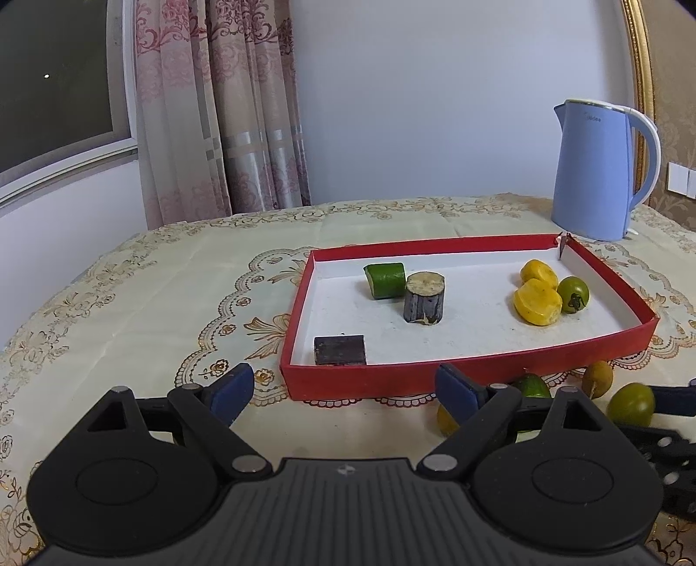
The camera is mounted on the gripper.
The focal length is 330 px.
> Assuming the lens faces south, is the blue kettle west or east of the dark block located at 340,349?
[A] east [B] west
B
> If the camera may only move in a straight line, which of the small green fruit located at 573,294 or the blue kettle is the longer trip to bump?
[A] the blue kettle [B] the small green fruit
A
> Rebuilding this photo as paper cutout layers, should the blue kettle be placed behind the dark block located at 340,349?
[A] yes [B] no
A
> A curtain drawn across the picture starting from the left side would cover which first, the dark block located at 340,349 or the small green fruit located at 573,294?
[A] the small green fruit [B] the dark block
B
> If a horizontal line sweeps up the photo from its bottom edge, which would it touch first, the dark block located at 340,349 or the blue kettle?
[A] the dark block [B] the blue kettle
A
